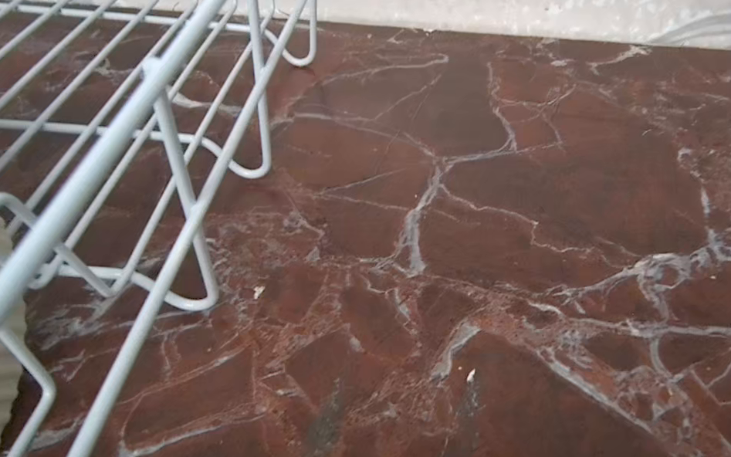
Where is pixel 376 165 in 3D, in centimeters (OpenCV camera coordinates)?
(0.9, -3.3, 30.5)

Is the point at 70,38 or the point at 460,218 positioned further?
the point at 70,38

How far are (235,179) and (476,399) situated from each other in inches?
6.83

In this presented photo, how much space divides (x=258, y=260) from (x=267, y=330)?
0.125ft

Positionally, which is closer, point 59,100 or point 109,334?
point 109,334

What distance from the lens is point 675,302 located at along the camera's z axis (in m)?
0.225

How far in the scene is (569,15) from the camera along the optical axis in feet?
1.393

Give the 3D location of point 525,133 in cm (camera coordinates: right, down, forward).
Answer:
(10.2, -5.6, 31.6)

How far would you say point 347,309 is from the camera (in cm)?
24.1

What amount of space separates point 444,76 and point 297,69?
0.099 meters

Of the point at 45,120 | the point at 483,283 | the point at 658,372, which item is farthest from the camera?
the point at 45,120

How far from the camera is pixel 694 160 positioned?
0.290 metres

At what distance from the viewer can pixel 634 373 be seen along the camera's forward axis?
0.669 feet

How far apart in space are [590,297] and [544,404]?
5.9 centimetres

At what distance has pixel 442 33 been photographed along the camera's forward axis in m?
0.399

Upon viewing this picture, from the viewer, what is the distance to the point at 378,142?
319 mm

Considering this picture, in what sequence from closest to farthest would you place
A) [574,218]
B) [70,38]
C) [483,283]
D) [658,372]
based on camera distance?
[658,372] < [483,283] < [574,218] < [70,38]

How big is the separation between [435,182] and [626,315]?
4.87 inches

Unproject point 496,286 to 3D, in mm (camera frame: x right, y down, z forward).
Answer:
(64, 26, 242)

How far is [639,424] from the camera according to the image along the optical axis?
190mm

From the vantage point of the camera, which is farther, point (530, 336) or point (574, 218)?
point (574, 218)

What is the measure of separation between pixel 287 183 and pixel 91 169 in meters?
0.169

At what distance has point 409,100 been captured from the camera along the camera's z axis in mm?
345
